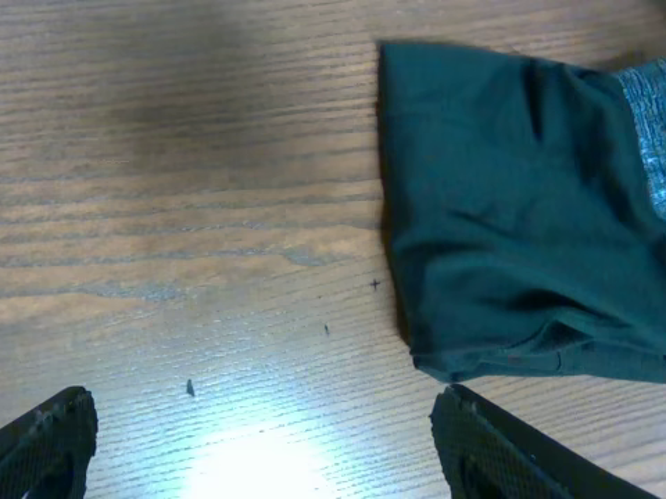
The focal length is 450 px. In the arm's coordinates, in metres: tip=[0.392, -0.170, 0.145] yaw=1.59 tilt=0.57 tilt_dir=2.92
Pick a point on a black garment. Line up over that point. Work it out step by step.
Black garment: at (551, 283)
Going straight down, the gripper lands at: (221, 338)
Offset right in the image ≈ 0.185 m
Offset up in the image ≈ 0.033 m
Image right, in the arm's axes = (cos(yaw), sin(yaw)) = (cos(1.59), sin(1.59)) = (-0.019, 1.000)
Image up, in the arm's axes = (-sin(yaw), cos(yaw)) = (-1.000, -0.019)
Move = offset right * image right + offset up * image up = 0.185 * (-0.019, 1.000) + 0.033 * (-1.000, -0.019) = (-0.037, 0.184) m
New position = tip + move = (0.392, -0.170) + (-0.037, 0.184) = (0.355, 0.014) m
Length of the move = sqrt((-0.037)^2 + 0.184^2) = 0.188 m
Lined up to begin with (within 0.02 m)? 0.188 >= 0.02, so no
